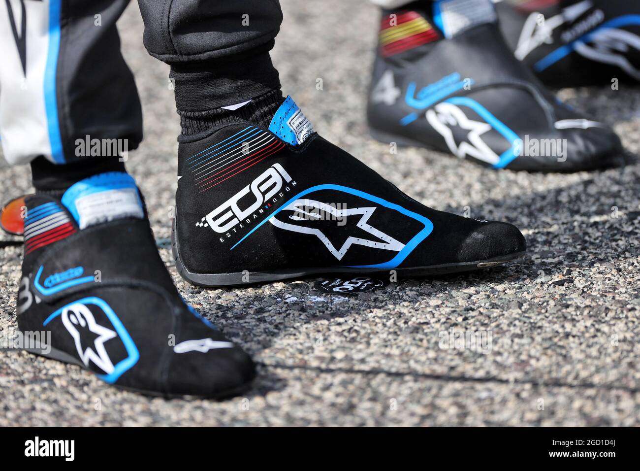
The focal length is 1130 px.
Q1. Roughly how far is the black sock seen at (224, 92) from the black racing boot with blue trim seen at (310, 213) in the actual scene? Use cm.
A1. 12.2

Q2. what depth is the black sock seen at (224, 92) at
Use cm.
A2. 90.7

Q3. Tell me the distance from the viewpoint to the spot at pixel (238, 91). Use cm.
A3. 91.0

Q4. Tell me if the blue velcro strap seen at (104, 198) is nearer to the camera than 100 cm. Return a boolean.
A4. true

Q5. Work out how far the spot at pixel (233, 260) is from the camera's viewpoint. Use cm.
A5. 94.6

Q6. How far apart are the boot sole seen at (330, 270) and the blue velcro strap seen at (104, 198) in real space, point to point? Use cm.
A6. 21.8

